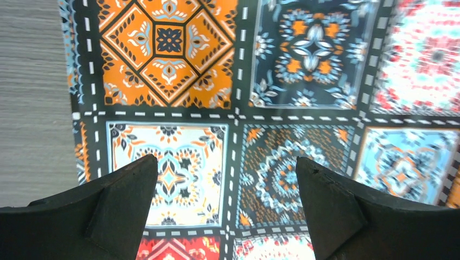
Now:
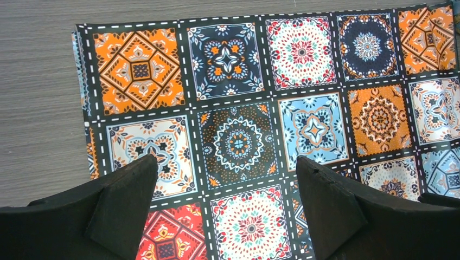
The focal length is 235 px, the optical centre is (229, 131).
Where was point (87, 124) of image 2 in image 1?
[76, 116]
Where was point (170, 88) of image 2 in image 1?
[211, 78]
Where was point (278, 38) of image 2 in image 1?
[409, 23]
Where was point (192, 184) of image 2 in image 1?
[216, 217]
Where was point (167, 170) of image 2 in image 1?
[186, 195]
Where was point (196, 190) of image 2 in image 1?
[219, 224]
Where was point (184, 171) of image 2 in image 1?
[208, 199]
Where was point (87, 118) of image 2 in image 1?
[76, 107]
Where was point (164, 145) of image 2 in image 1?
[187, 162]
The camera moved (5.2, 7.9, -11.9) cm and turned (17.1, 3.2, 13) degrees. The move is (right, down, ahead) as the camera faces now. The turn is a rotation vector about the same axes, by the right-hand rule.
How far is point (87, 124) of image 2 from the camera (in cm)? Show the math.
In image 1: (76, 116)
Lens distortion: small
With the camera's turn undone = (76, 116) rotated by (-17.1, -3.2, -13) degrees = (57, 228)
Shift in y = 228 − 124 = 104 px
Pixels from centre = 228 − 131 = 97 px
Depth = (focal length × move down − pixels from centre × move ahead) / shift = (235 × 7.9 − 97 × (-11.9)) / 104 = (1856.5 − (-1154.3)) / 104 = 3010.8 / 104 = 29.0 cm
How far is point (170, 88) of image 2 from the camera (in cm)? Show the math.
In image 1: (211, 78)
Lens distortion: small
With the camera's turn undone = (211, 78) rotated by (-17.1, -3.2, -13) degrees = (195, 155)
Shift in y = 155 − 88 = 67 px
Pixels from centre = 155 − 131 = 24 px
Depth = (focal length × move down − pixels from centre × move ahead) / shift = (235 × 7.9 − 24 × (-11.9)) / 67 = (1856.5 − (-285.6)) / 67 = 2142.1 / 67 = 32.0 cm
